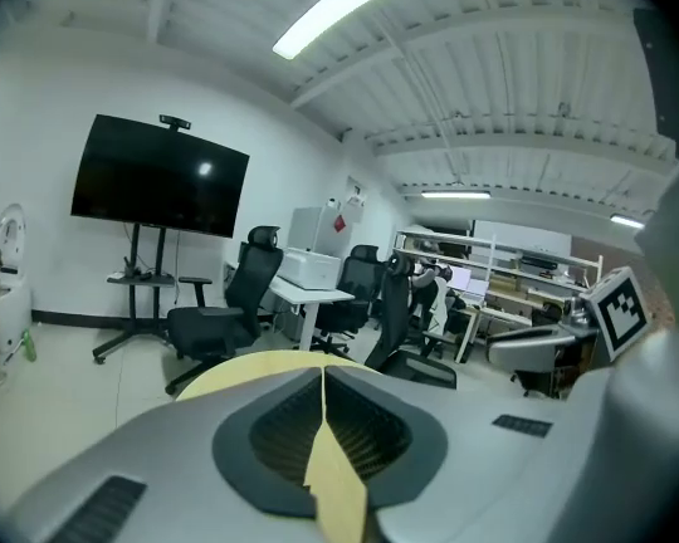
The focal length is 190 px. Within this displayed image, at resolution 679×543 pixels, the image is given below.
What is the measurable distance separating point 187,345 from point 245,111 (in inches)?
116.00

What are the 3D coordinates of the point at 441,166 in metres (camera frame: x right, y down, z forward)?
(2.414, -2.426, 3.824)

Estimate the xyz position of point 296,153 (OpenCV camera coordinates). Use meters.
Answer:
(-0.690, -1.930, 2.752)

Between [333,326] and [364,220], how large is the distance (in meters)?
2.81

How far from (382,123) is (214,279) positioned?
149.46 inches

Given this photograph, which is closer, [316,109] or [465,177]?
[316,109]

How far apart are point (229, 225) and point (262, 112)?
1.97 m

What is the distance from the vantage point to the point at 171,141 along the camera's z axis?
1.14 m

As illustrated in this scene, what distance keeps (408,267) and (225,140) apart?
2654 millimetres

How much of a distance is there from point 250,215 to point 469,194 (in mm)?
4390

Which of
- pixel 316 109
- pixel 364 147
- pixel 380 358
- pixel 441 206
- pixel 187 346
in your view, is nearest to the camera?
pixel 187 346

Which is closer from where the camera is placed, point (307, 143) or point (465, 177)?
point (307, 143)

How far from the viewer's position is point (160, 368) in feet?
4.00

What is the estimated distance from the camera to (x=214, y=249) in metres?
2.10

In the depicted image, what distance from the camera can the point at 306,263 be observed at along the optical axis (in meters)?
1.51

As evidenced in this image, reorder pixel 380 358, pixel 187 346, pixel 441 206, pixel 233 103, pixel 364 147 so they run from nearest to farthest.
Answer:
1. pixel 187 346
2. pixel 380 358
3. pixel 233 103
4. pixel 364 147
5. pixel 441 206

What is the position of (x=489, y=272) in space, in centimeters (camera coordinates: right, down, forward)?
(342.3, 2.7, 374.3)

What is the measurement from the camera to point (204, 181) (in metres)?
1.44

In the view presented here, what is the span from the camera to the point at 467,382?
2385mm

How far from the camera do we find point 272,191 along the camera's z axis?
101.63 inches

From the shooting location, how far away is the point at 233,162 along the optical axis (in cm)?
158.6

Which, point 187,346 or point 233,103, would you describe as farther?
point 233,103

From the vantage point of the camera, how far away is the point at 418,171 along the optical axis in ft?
14.48
